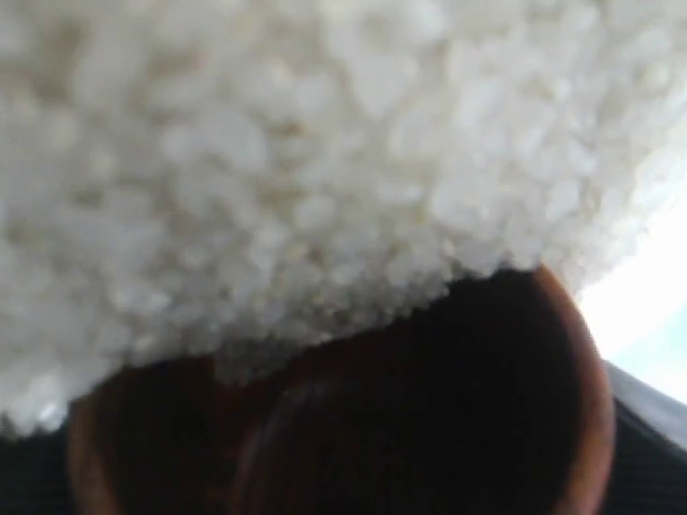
sensor-to-pixel (685, 351) distance (cm):
39.1
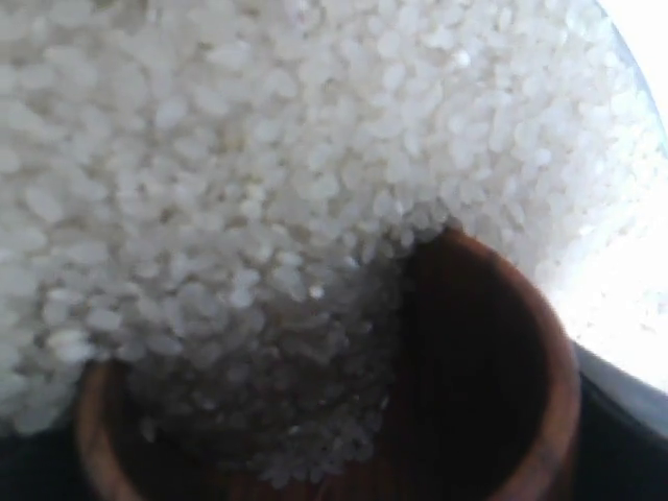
sensor-to-pixel (142, 75) distance (cm):
7.6
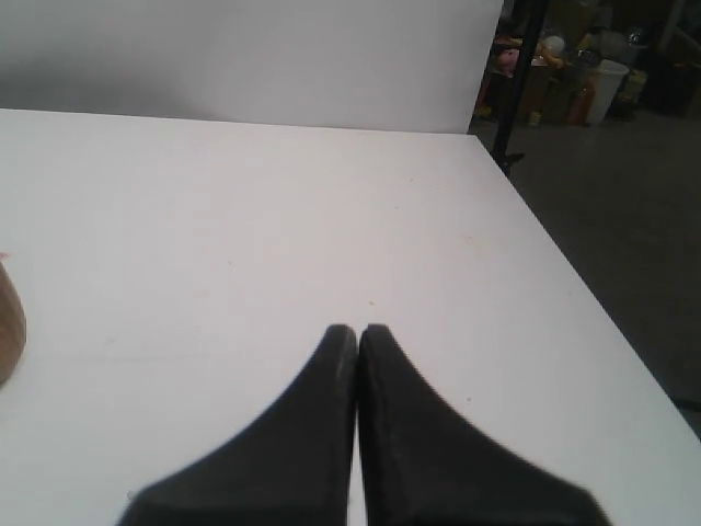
sensor-to-table seen at (220, 219) distance (cm):
49.3
